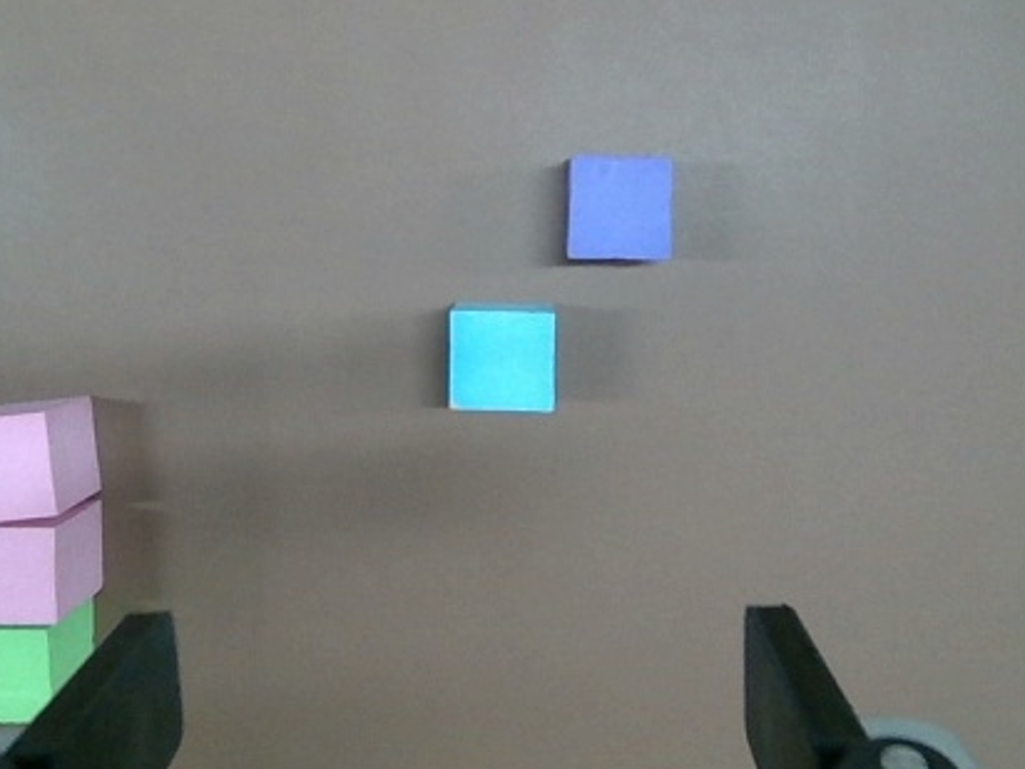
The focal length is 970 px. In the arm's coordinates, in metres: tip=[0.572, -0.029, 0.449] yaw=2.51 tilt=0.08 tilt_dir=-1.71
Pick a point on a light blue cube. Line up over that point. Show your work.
Light blue cube: pixel (503, 344)
Going straight down, the gripper lands at: (528, 344)
Gap right in the image ~ -0.014 m
Gap up in the image ~ 0.000 m
Image right, in the arm's axes = (cos(yaw), sin(yaw)) = (cos(2.51), sin(2.51)) = (-0.807, 0.590)
Image up, in the arm's axes = (-sin(yaw), cos(yaw)) = (-0.590, -0.807)
Move = gap right * image right + gap up * image up = -0.014 * (-0.807, 0.590) + 0.000 * (-0.590, -0.807) = (0.011, -0.008) m
Target = tip + move = (0.572, -0.029) + (0.011, -0.008) = (0.583, -0.037) m
Length of the move = sqrt(0.011**2 + (-0.008)**2) = 0.014 m
Already lined up (within 0.02 m)? 0.014 < 0.02, so yes
